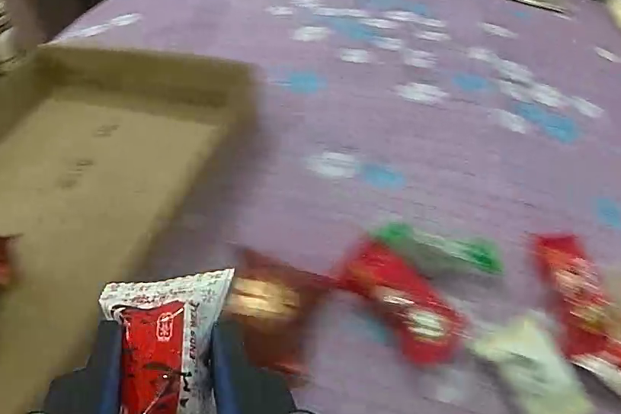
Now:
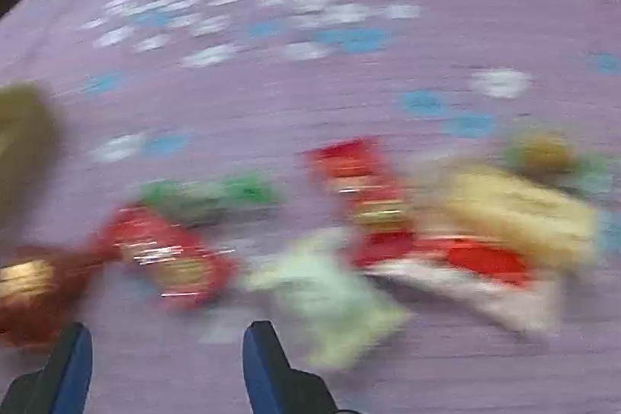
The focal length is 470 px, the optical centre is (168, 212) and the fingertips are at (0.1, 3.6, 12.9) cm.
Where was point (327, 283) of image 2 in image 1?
[548, 366]
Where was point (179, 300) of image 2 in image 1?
[422, 353]
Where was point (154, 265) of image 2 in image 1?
[401, 312]
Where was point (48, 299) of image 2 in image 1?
[291, 326]
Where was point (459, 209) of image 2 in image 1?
out of view
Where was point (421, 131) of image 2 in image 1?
[607, 239]
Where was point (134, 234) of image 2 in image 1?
[378, 273]
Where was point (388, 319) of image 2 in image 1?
[585, 408]
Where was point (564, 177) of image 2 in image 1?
out of view
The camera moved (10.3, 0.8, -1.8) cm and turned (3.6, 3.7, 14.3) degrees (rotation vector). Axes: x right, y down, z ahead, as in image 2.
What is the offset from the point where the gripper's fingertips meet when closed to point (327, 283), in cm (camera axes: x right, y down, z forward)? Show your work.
Match in image 1: (548, 366)
Lens distortion: too large to triangulate
Estimated depth ≈ 16.1 cm
Right of the camera ≈ 5.7 cm
Down from the camera ≈ 2.5 cm
Offset = (right, down, depth) - fingertips = (5.7, 2.5, 16.1) - (0.1, 3.6, 12.9) = (5.6, -1.1, 3.2) cm
Between the fingers? no
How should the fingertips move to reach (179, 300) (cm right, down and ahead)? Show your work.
Match in image 1: (422, 353)
Lens distortion: too large to triangulate
Estimated depth ≈ 19.0 cm
Right of the camera = (x - centre x) × depth / focal length = (179 - 168) × 19.0 / 470 = 0.4 cm
Down from the camera = (y - centre y) × depth / focal length = (300 - 212) × 19.0 / 470 = 3.6 cm
Offset = (right, down, depth) - fingertips = (0.4, 3.6, 19.0) - (0.1, 3.6, 12.9) = (0.3, 0.0, 6.1) cm
Between the fingers? no
